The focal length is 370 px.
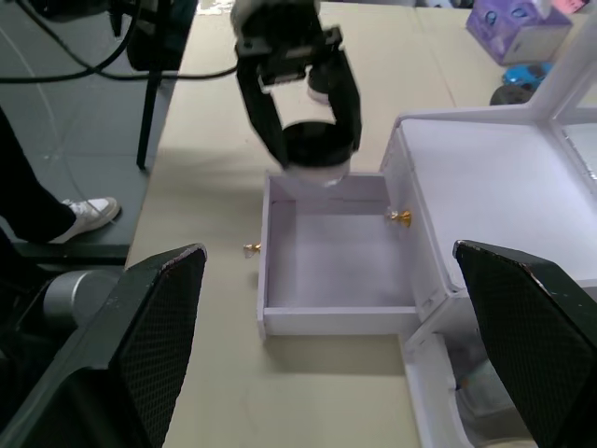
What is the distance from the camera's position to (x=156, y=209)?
0.379 metres

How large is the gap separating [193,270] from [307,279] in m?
0.244

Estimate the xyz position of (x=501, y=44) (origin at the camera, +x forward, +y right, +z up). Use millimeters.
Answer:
(565, 313, 273)

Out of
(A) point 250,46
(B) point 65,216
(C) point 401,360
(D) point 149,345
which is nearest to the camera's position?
(D) point 149,345

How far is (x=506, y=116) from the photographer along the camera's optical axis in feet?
0.989

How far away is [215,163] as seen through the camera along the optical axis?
1.367 ft

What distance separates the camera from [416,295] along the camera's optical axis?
0.859 feet

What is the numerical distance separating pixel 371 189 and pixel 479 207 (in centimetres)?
11.9

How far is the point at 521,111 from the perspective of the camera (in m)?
0.300

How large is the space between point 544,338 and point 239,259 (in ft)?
0.983

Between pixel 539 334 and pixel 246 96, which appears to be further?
pixel 246 96

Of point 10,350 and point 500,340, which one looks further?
point 10,350

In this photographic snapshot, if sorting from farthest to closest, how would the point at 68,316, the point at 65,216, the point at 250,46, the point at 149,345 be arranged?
the point at 65,216 → the point at 68,316 → the point at 250,46 → the point at 149,345

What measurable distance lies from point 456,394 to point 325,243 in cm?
16.3

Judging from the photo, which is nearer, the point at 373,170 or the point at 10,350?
the point at 10,350

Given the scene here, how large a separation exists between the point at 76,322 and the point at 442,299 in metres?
0.389

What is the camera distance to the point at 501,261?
8.2 centimetres

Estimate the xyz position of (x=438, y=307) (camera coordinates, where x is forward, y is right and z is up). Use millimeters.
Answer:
(227, 86, -55)

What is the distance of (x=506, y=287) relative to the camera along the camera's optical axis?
0.080 m

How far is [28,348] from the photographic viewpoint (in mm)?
341

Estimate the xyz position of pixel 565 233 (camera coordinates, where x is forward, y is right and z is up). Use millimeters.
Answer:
(241, 176, -9)

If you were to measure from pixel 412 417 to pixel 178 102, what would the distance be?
439 mm

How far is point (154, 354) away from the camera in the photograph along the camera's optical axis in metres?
0.068
